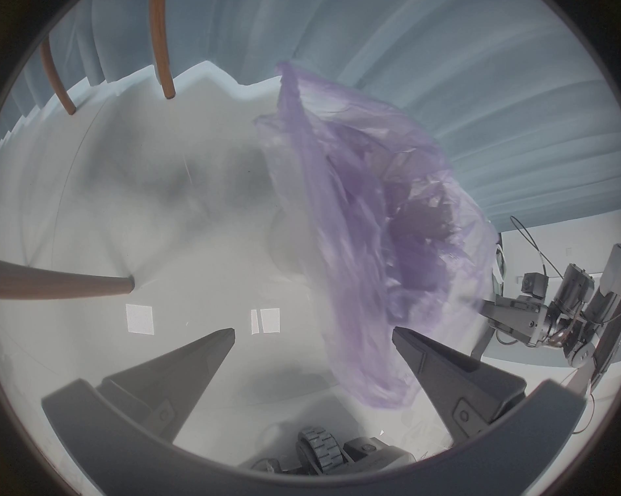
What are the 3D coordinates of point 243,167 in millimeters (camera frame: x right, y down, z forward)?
(-138, -166, 315)

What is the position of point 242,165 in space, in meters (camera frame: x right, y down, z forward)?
(-0.140, -0.171, 0.315)

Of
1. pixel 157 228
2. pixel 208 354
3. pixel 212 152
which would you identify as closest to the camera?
pixel 208 354

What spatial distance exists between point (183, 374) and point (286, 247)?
0.300 metres

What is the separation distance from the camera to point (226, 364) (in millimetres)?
264

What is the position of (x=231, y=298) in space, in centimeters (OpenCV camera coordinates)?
(-14.5, 9.2, 28.7)

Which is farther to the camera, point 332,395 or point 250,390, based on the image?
point 332,395

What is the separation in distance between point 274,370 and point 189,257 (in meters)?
0.279

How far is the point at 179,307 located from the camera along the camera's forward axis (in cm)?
24.4

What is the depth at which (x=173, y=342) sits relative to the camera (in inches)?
9.01

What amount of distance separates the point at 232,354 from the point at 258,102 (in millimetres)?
577

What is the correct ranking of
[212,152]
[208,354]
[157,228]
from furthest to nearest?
[212,152], [157,228], [208,354]

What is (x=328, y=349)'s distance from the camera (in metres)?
0.359

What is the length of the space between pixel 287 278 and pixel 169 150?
1.184ft

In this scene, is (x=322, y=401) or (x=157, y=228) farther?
(x=322, y=401)

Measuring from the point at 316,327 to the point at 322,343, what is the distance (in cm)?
4.4

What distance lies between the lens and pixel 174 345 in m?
0.229

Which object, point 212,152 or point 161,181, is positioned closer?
point 161,181

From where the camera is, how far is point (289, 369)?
314mm

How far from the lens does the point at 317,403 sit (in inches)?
12.93

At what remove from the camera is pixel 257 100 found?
33.6cm

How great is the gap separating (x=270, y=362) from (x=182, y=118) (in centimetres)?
55.9

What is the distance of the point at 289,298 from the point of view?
334 mm
